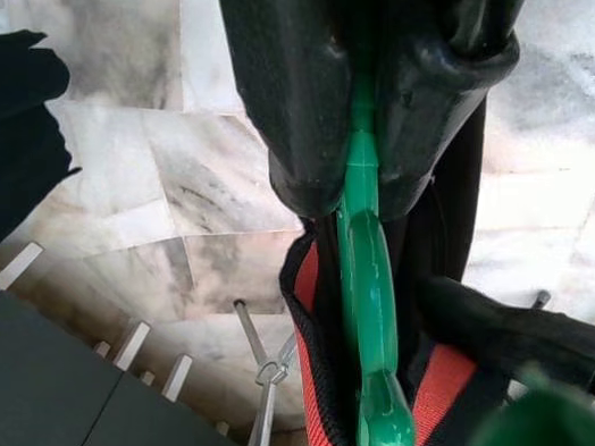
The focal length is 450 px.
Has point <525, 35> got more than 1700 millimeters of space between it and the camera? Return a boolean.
false
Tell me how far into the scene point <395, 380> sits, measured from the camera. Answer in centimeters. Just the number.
7.1
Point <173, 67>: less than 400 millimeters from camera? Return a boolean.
false
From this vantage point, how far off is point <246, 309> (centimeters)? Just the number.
128.0
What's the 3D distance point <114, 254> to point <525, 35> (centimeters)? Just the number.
108.5
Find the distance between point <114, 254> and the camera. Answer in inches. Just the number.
49.4
